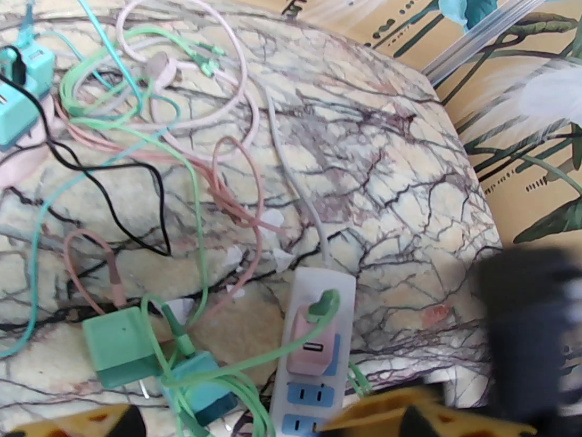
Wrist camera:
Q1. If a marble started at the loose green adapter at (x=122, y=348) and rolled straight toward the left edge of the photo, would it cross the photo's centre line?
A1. no

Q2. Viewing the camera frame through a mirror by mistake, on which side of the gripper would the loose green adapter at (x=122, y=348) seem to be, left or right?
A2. right

